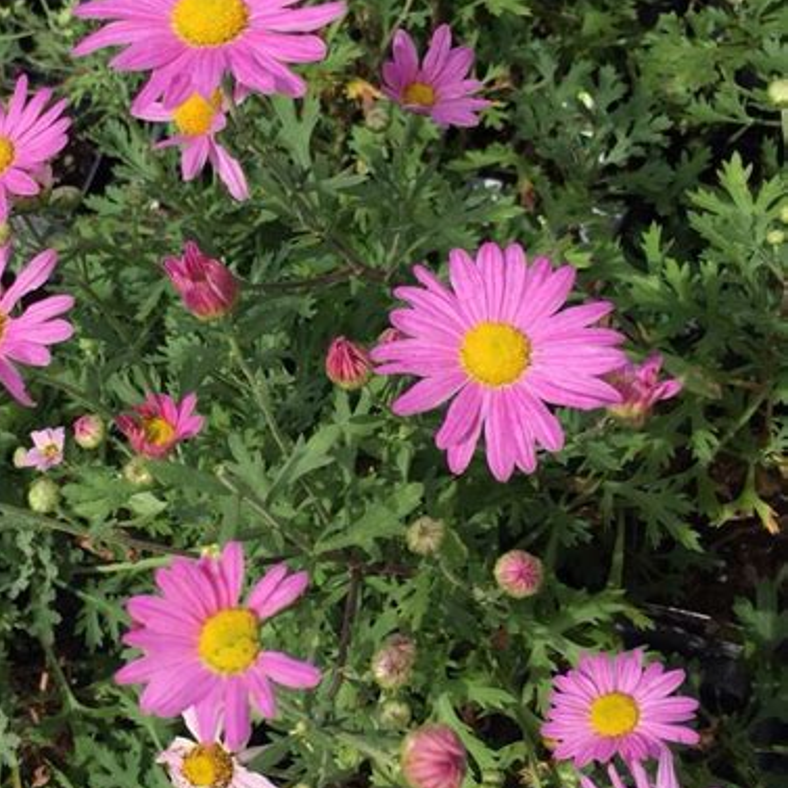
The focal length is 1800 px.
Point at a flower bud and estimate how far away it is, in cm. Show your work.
Location: (203, 283)
Edge pixels: (172, 256), (230, 310)
Span in the image = sqrt((230 - 172)^2 + (310 - 256)^2) = 79 px
Real span ≈ 1.7 cm
Distance from the camera = focal length * real span / span in the image = 1800 * 1.7 / 79 = 38.7 cm
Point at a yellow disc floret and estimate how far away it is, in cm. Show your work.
Location: (210, 15)
Edge pixels: (172, 21), (247, 9)
Span in the image = sqrt((247 - 172)^2 + (21 - 9)^2) = 76 px
Real span ≈ 1.6 cm
Distance from the camera = focal length * real span / span in the image = 1800 * 1.6 / 76 = 37.9 cm
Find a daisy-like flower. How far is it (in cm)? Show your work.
Location: (212, 13)
Edge pixels: (76, 47), (341, 3)
Span in the image = sqrt((341 - 76)^2 + (47 - 3)^2) = 269 px
Real span ≈ 5.8 cm
Distance from the camera = focal length * real span / span in the image = 1800 * 5.8 / 269 = 38.8 cm
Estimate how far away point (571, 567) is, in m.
0.520
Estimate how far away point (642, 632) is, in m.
0.512
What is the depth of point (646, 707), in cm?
40.9
